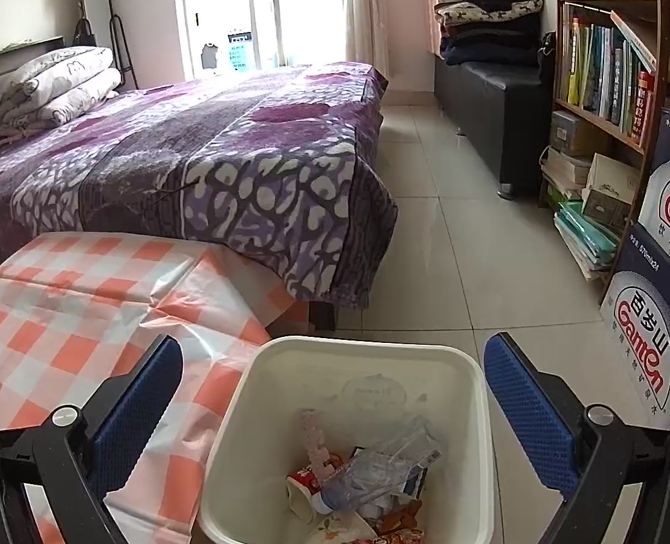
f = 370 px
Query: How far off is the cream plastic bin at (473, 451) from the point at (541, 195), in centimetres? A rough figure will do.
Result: About 103 centimeters apart.
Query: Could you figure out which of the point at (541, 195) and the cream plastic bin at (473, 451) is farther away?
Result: That's the point at (541, 195).
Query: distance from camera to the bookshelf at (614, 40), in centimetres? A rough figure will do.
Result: 56 centimeters.
